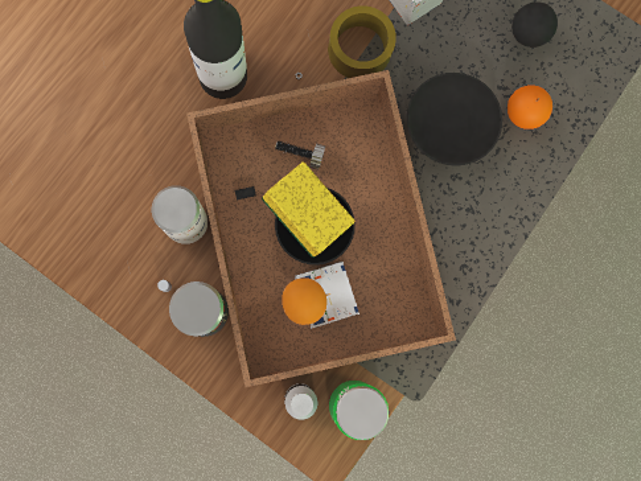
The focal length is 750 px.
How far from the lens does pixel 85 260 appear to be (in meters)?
1.111

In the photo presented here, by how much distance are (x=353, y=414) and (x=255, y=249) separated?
0.291 m

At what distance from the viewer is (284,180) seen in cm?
104.4

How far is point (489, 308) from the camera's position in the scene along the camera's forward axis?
2056 mm

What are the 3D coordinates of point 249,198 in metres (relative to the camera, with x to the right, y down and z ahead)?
(-0.109, -0.063, 1.133)

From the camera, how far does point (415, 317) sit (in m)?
1.122

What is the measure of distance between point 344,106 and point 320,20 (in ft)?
0.477

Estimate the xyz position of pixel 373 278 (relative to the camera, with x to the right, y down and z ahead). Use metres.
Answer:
(0.079, 0.057, 1.127)

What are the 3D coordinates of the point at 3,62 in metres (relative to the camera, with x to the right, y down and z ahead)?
(-0.495, -0.277, 1.145)

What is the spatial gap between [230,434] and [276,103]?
3.755ft

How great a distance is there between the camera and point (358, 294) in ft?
3.682

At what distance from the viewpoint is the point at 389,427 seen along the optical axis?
1.999 m

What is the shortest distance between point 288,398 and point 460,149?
1.505 ft

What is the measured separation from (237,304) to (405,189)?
0.303 m

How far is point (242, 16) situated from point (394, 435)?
1240mm

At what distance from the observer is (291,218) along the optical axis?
1035mm

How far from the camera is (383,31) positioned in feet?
3.773

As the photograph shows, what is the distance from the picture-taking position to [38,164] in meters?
1.127
